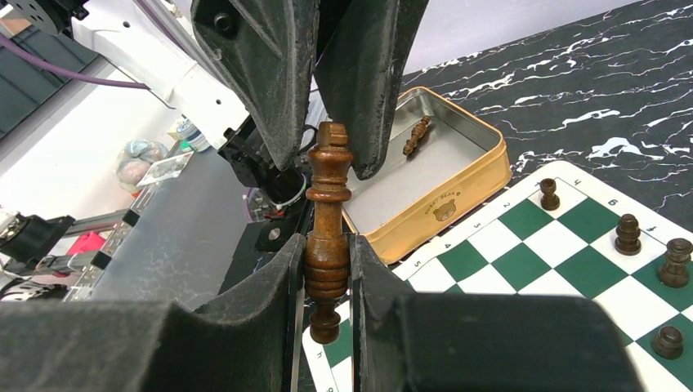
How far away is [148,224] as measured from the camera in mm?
743

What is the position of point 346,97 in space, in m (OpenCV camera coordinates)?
(0.000, -0.041, 0.144)

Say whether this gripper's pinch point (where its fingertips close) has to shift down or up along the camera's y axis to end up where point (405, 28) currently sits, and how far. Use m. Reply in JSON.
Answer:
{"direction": "up", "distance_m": 0.082}

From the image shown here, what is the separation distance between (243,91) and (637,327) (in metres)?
0.305

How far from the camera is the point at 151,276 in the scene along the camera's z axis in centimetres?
61.2

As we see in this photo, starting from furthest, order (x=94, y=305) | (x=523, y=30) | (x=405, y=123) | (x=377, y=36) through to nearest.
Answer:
(x=523, y=30)
(x=405, y=123)
(x=377, y=36)
(x=94, y=305)

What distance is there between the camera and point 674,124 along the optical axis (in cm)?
33.4

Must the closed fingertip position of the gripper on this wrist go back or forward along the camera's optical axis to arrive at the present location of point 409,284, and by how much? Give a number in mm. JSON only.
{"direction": "forward", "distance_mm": 211}

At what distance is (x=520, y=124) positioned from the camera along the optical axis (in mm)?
426

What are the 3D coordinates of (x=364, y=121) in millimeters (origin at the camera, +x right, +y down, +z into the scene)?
(6, -30, 134)

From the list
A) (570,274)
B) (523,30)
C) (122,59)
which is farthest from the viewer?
(523,30)

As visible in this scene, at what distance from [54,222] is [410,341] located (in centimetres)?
113.8

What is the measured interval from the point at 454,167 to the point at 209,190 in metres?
0.493

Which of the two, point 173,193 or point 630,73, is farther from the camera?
point 173,193

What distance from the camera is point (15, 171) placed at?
1.716 m

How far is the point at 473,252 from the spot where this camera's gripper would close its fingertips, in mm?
242

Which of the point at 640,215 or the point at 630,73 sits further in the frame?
the point at 630,73

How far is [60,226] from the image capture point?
0.883m

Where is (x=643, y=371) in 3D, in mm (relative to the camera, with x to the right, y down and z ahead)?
(199, 116, 235)

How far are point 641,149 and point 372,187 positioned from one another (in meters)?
0.289

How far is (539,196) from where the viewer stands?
0.353 m

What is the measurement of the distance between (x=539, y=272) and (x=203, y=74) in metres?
0.423

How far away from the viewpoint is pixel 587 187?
334mm

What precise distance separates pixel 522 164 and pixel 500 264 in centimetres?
12.7

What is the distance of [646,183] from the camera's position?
0.313 m

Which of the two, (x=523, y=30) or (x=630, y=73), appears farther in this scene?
(x=523, y=30)

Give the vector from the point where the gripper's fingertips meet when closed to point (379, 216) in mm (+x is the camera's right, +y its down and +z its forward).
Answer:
(48, 4, 290)
